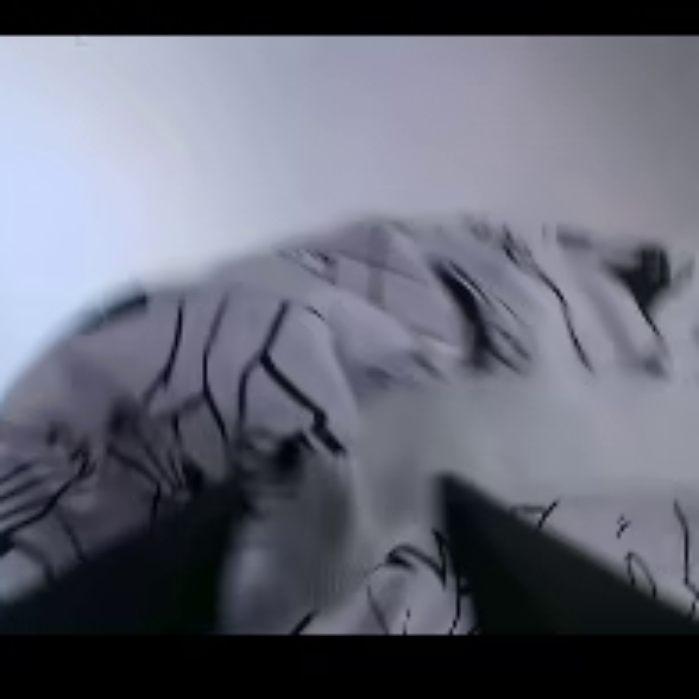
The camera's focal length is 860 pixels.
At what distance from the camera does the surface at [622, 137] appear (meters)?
0.369 meters.
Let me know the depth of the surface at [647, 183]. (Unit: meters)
0.374 meters.
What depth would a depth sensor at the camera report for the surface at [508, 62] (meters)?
0.342 meters.
